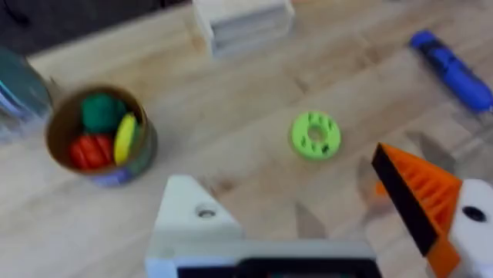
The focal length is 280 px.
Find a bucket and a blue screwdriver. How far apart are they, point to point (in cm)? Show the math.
Bucket: at (64, 130), depth ≈ 43.4 cm
Blue screwdriver: at (457, 76), depth ≈ 55.9 cm
Gap across the image ≈ 71.3 cm
Depth gap = 55.9 - 43.4 = 12.5 cm
Total distance = √(gap across the image² + depth gap²) = √(71.3² + 12.5²) = 72.4 cm
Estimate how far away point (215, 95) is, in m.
0.551
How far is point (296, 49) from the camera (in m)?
0.604
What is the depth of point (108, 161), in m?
0.444
